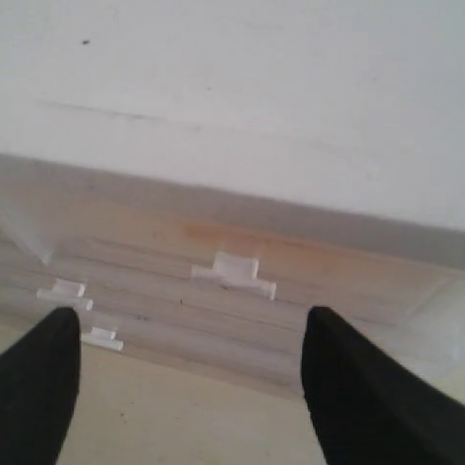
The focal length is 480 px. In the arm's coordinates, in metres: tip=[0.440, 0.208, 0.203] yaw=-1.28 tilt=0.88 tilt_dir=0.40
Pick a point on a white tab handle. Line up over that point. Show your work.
White tab handle: at (234, 272)
Spot straight below the gripper: (229, 428)
Gap right in the picture ≈ 0.011 m
Gap up in the picture ≈ 0.030 m
Picture right, in the arm's axes = (cos(yaw), sin(yaw)) = (cos(-1.28), sin(-1.28)) = (0.287, -0.958)
Picture up, in the arm's axes = (-sin(yaw), cos(yaw)) = (0.958, 0.287)
Move = gap right * picture right + gap up * picture up = 0.011 * (0.287, -0.958) + 0.030 * (0.958, 0.287) = (0.032, -0.002) m
Goal = tip + move = (0.440, 0.208) + (0.032, -0.002) = (0.472, 0.206) m
Distance to move = sqrt(0.032^2 + (-0.002)^2) = 0.032 m
Lined up to begin with (within 0.02 m)? 0.032 >= 0.02, so no
